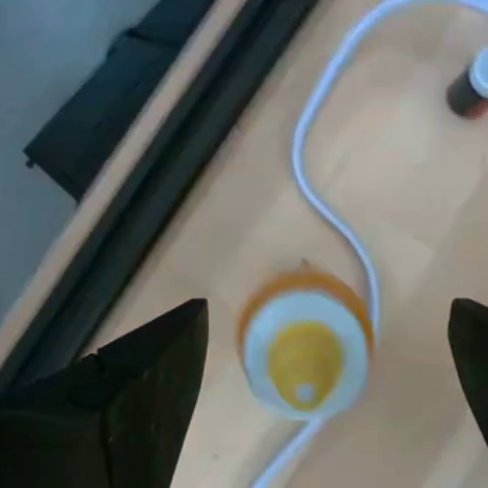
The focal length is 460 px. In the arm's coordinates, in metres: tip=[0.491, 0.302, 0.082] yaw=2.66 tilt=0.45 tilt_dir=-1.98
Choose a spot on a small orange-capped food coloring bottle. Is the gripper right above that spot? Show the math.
Small orange-capped food coloring bottle: at (305, 344)
Going straight down, the gripper lands at: (333, 320)
Error right in the image ≈ -0.008 m
Error up in the image ≈ -0.003 m
Image right, in the arm's axes = (cos(yaw), sin(yaw)) = (cos(2.66), sin(2.66)) = (-0.886, 0.463)
Image up, in the arm's axes = (-sin(yaw), cos(yaw)) = (-0.463, -0.886)
Move = error right × image right + error up × image up = -0.008 × (-0.886, 0.463) + (-0.003) × (-0.463, -0.886) = (0.008, -0.001) m
New position = tip + move = (0.491, 0.302) + (0.008, -0.001) = (0.499, 0.301) m
Length of the move = √(0.008² + (-0.001)²) = 0.008 m
Lined up (within 0.02 m)? 0.008 < 0.02, so yes
